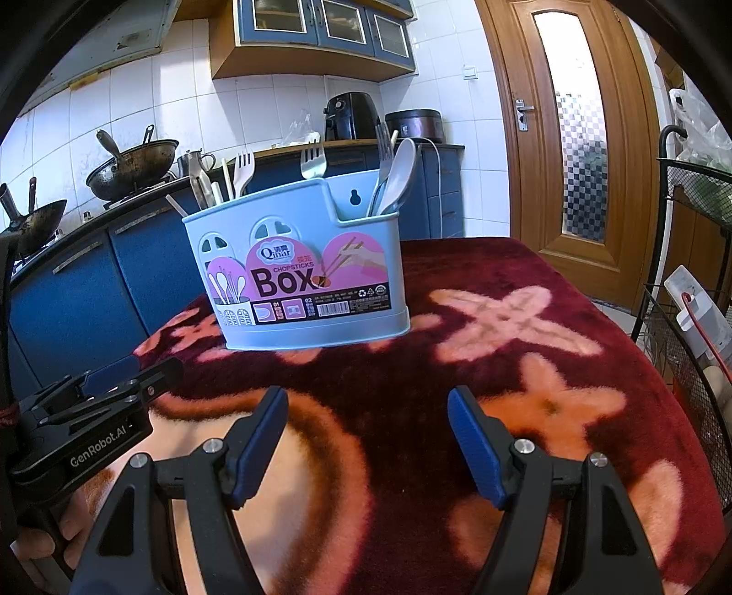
Please report the distance between the lens and the point at 469,424. Report lengths in centimetres.
=> 9.2
Check which of the point at 180,291 and the point at 448,140 is farther from the camera.
=> point at 448,140
Now determine: the point at 449,154 or the point at 397,203, which is farther from the camera?
=> point at 449,154
